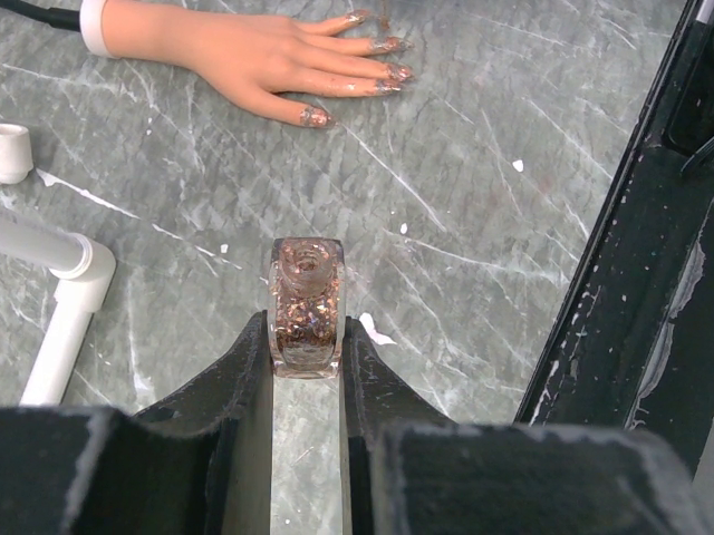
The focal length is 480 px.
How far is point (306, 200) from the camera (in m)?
0.388
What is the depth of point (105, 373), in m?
0.369
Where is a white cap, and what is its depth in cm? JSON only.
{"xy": [87, 33], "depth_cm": 37.8}
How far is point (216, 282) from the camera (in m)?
0.378
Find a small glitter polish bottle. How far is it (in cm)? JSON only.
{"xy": [305, 317], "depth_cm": 12.5}
